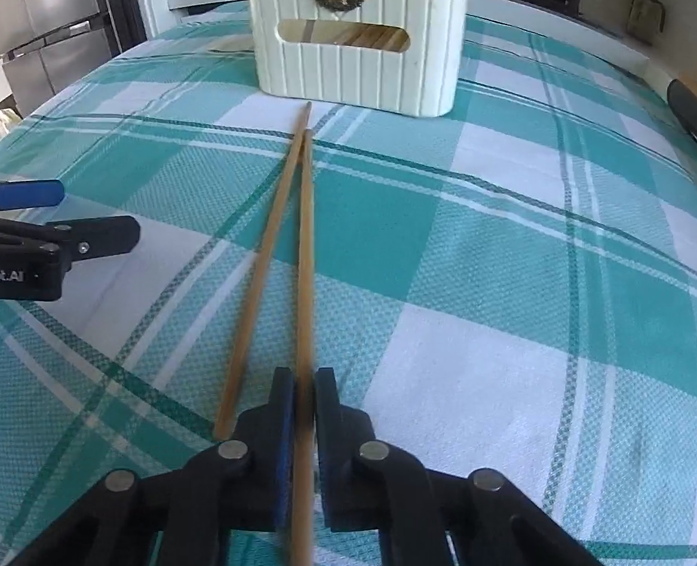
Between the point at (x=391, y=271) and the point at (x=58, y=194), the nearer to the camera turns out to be the point at (x=391, y=271).
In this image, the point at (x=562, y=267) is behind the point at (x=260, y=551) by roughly 0.075 m.
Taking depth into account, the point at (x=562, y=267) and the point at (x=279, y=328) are 0.140 m apart.
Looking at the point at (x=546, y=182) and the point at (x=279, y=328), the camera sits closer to the point at (x=279, y=328).
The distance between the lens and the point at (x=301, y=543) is 0.090 m.
